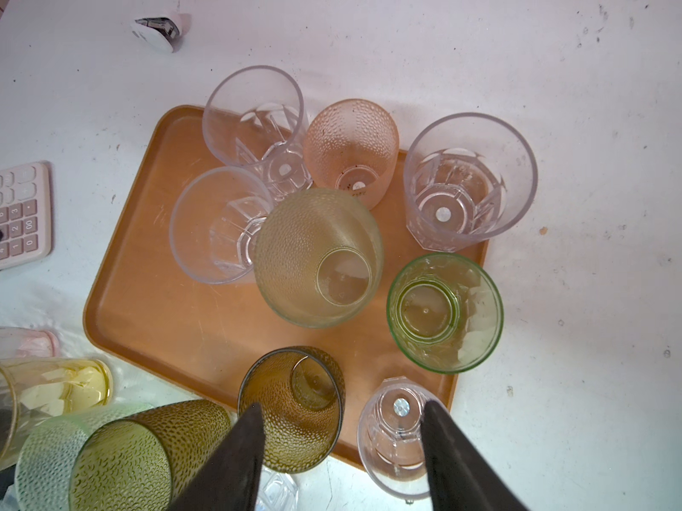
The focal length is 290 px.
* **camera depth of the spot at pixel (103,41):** 388 mm
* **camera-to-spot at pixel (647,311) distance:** 240 mm
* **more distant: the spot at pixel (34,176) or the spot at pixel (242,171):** the spot at pixel (34,176)
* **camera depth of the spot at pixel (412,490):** 182 mm
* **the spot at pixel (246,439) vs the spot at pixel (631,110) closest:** the spot at pixel (246,439)
